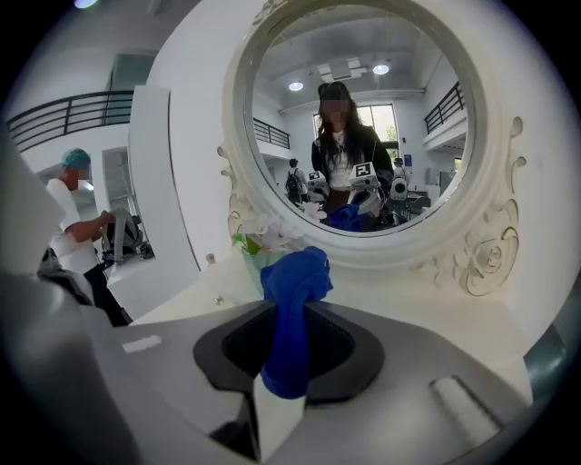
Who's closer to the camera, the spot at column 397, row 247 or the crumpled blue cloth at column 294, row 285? The crumpled blue cloth at column 294, row 285 is the nearer one.
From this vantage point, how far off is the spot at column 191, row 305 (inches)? It's 13.2 in away.
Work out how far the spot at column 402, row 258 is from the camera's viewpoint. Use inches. The spot at column 402, row 258 sits about 7.0 in away.
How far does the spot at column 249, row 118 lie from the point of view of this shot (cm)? Roughly 26.3 cm.
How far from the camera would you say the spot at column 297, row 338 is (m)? It's 0.093 m away.
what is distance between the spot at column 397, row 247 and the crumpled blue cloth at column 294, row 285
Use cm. approx 17.7 cm
